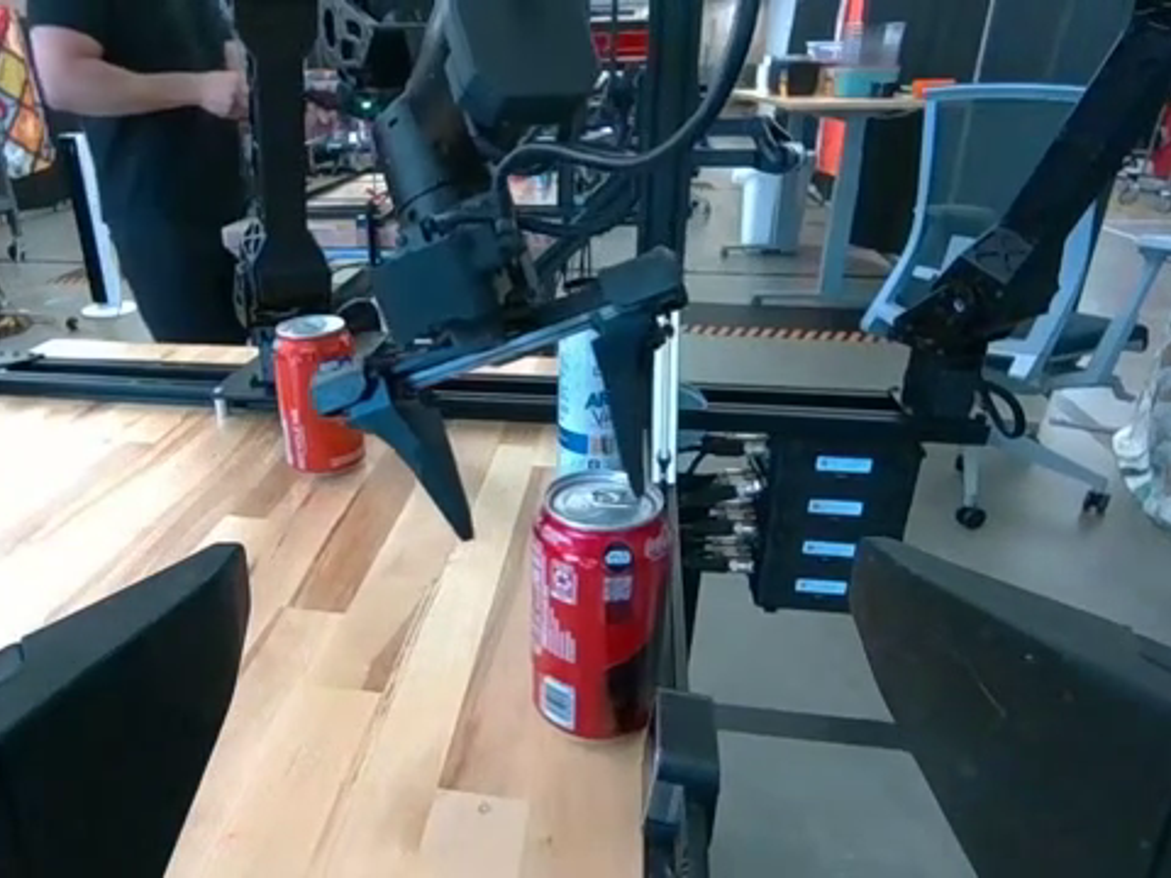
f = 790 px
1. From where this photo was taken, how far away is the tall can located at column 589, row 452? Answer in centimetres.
61.0 cm.
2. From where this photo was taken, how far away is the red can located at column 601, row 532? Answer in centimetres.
34.6 cm.
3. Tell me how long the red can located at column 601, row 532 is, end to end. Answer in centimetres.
13.3 cm.
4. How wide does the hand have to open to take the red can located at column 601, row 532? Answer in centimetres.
5.7 cm.
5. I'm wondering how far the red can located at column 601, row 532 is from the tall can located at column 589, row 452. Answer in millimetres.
268 mm.
